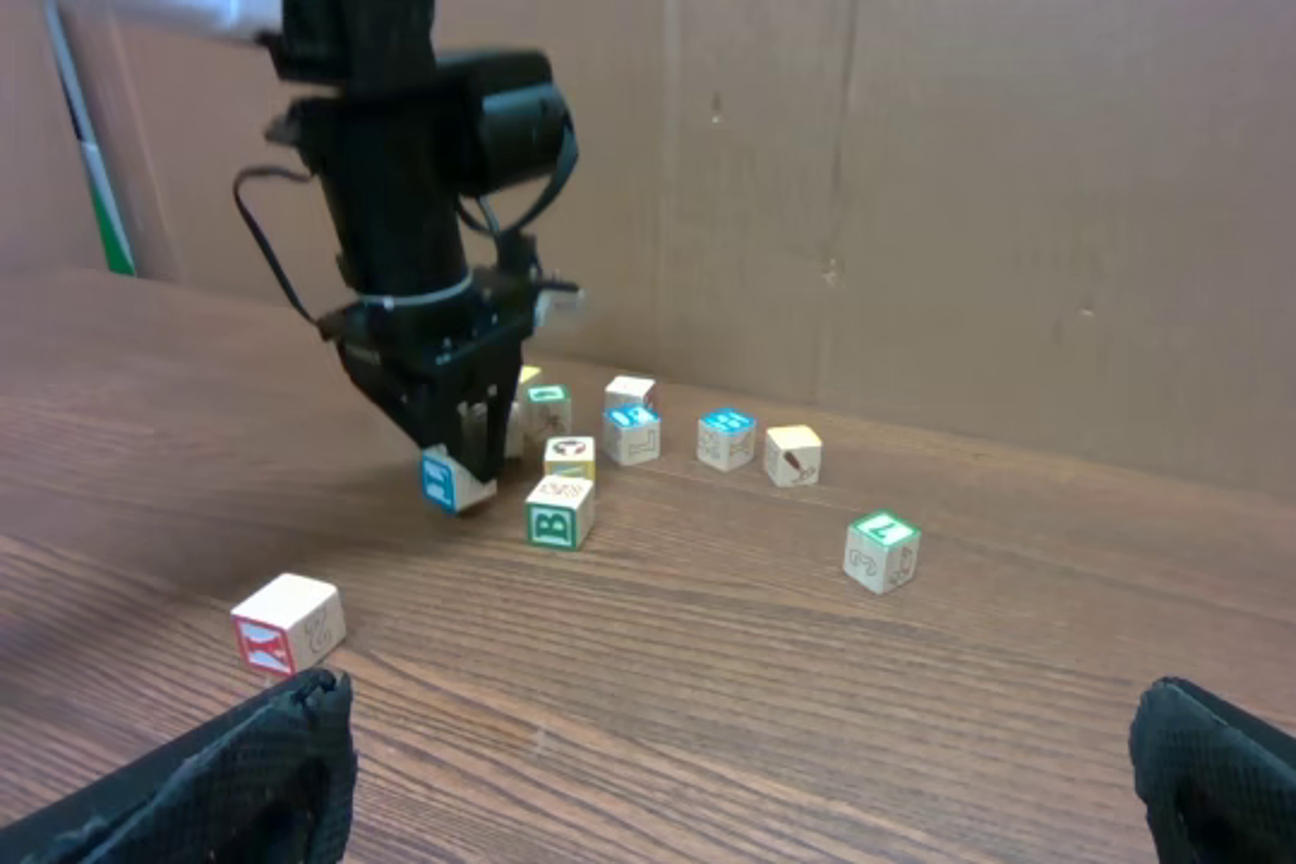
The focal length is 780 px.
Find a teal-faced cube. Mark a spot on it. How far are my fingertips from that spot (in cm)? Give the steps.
Where the fingertips would meet: pixel (759, 715), depth ≈ 9.5 cm
Teal-faced cube: pixel (728, 428), depth ≈ 53.3 cm
Ahead = object depth − fingertip depth = 53.3 − 9.5 = 43.8 cm
Right of the fingertips ≈ -2.2 cm
Down from the fingertips ≈ -3.5 cm
Distance = √(ahead² + right² + down²) = √(43.8² + (-2.2)² + (-3.5)²) = 44.0 cm
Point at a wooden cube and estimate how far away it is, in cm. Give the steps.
Position in the image: (562, 500)
Edge pixels: (560, 478), (560, 548)
Apparent span = 548 − 478 = 70 px
Actual span ≈ 3.9 cm
Distance = focal length × actual span ÷ apparent span = 780 × 3.9 ÷ 70 = 43.5 cm
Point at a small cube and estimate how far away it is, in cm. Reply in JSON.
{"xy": [291, 625], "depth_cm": 33.0}
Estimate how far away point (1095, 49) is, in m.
0.496
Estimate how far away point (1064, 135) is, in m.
0.522
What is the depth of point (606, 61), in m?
0.609
